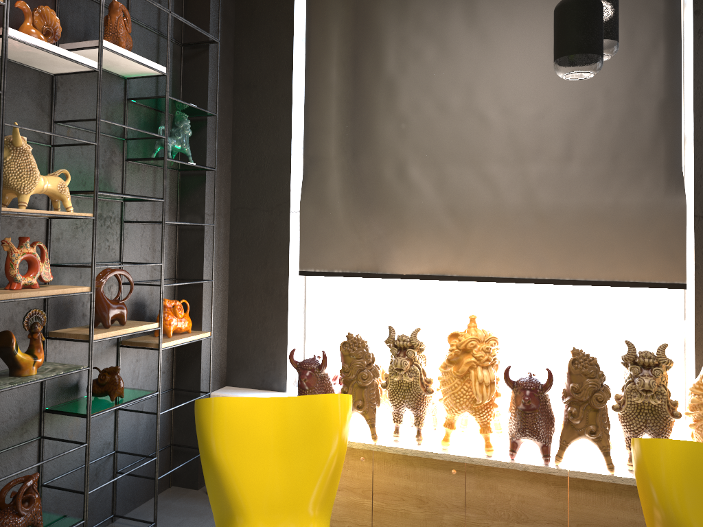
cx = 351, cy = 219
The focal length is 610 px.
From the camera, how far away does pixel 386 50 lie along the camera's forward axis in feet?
12.1

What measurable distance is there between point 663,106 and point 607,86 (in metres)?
0.30

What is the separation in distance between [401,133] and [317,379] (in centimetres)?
152

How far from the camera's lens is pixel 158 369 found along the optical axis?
3.18 meters

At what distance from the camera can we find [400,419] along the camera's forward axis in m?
3.02

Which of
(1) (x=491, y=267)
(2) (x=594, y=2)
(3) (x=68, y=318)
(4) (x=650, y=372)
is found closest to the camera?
(2) (x=594, y=2)

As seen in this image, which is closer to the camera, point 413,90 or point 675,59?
point 675,59

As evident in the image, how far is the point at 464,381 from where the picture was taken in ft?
9.16

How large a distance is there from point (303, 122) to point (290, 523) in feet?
8.25

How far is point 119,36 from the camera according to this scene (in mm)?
2946

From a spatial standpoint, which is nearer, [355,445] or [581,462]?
[581,462]

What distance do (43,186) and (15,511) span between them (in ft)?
4.33

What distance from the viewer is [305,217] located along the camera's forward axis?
383cm

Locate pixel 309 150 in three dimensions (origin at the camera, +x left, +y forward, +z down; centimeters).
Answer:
(26, 386, -44)

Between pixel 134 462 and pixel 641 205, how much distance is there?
310 cm

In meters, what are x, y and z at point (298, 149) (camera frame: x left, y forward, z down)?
(0.35, 4.00, -0.46)

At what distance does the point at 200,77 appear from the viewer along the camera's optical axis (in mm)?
3794

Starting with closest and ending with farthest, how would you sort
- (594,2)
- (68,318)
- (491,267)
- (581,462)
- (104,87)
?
(594,2)
(581,462)
(68,318)
(104,87)
(491,267)

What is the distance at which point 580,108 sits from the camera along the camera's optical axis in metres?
3.33

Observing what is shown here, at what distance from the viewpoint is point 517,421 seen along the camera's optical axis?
2.73 meters

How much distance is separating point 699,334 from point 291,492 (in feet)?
7.17

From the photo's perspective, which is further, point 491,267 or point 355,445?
point 491,267

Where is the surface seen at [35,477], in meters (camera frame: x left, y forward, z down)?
(1.32, 2.54, 1.08)
